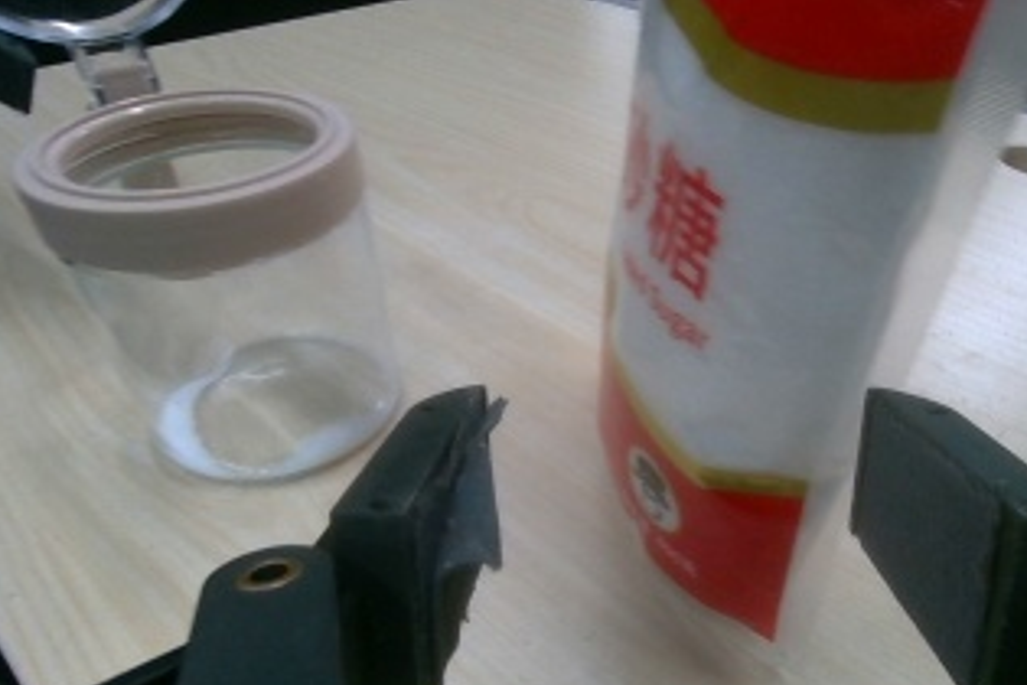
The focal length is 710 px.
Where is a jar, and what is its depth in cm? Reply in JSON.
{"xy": [193, 190], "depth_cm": 15.6}
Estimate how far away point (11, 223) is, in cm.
32.8
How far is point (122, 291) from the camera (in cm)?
16.5
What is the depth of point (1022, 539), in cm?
6.8
